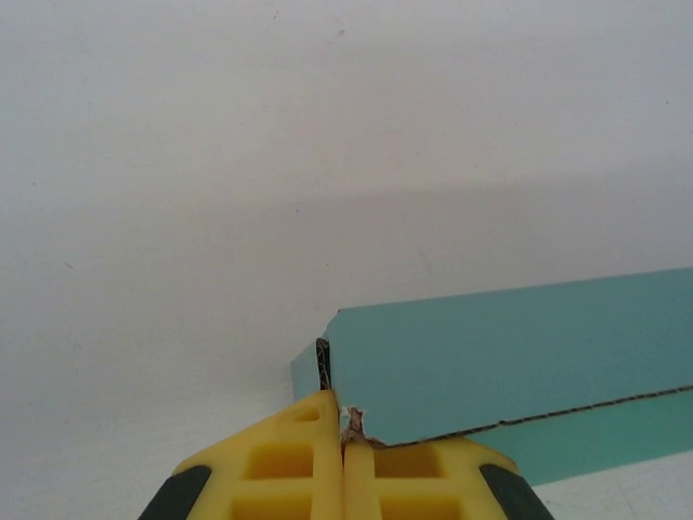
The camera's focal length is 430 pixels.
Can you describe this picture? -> A gripper with yellow fingers is at the corner of a blue-green cardboard box on a plain white surface.
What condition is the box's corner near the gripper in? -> It is torn, with some brown cardboard showing.
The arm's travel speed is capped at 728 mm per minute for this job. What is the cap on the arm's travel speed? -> 728 mm per minute
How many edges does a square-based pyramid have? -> Eight
Is it pixel <470, 374> or the white worktop seen at <325, 163> that's closer to the camera? -> pixel <470, 374>
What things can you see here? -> Cardboard box, gripper fingers, white surface
closest to cam between pixel <409, 231> and pixel <591, 111>? -> pixel <409, 231>
